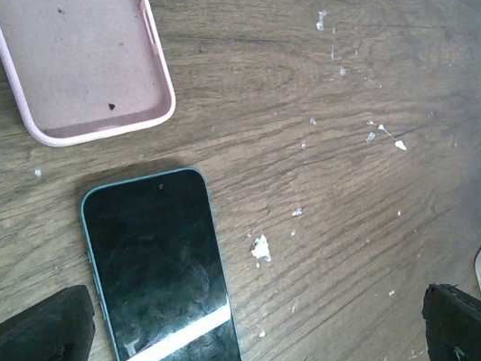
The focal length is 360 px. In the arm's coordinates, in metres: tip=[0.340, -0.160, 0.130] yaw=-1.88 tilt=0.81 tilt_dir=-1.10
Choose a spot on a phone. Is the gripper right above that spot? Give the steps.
Phone: pixel (147, 225)
Where the gripper would land: (128, 263)
Gap right in the image ≈ 0.010 m
Gap up in the image ≈ 0.020 m
Image right, in the arm's axes = (cos(yaw), sin(yaw)) = (cos(-1.88), sin(-1.88)) = (-0.304, -0.953)
Image up, in the arm's axes = (-sin(yaw), cos(yaw)) = (0.953, -0.304)
Move = gap right × image right + gap up × image up = 0.010 × (-0.304, -0.953) + 0.020 × (0.953, -0.304) = (0.016, -0.016) m
Goal = tip + move = (0.340, -0.160) + (0.016, -0.016) = (0.356, -0.176) m
Length of the move = √(0.016² + (-0.016)²) = 0.023 m
Lined up (within 0.02 m)? 0.023 ≥ 0.02, so no
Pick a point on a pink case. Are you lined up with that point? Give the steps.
Pink case: pixel (71, 22)
Where the gripper would land: (128, 263)
Gap right in the image ≈ -0.031 m
Gap up in the image ≈ 0.124 m
Image right, in the arm's axes = (cos(yaw), sin(yaw)) = (cos(-1.88), sin(-1.88)) = (-0.304, -0.953)
Image up, in the arm's axes = (-sin(yaw), cos(yaw)) = (0.953, -0.304)
Move = gap right × image right + gap up × image up = -0.031 × (-0.304, -0.953) + 0.124 × (0.953, -0.304) = (0.128, -0.008) m
Goal = tip + move = (0.340, -0.160) + (0.128, -0.008) = (0.468, -0.168) m
Length of the move = √(0.128² + (-0.008)²) = 0.128 m
Lined up (within 0.02 m)? 0.128 ≥ 0.02, so no
